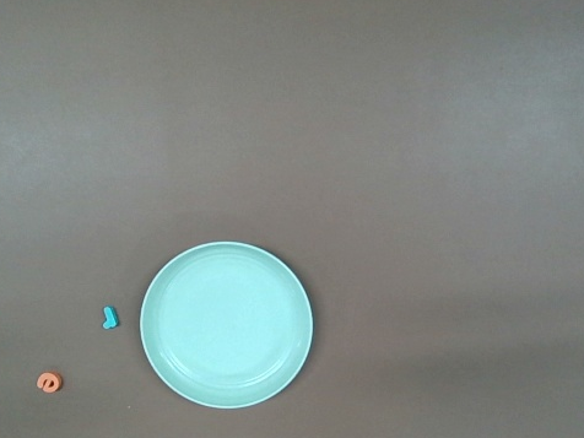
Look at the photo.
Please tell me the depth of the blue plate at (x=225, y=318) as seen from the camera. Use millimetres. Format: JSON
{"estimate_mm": 568}
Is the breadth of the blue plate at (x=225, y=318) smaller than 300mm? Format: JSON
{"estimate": true}
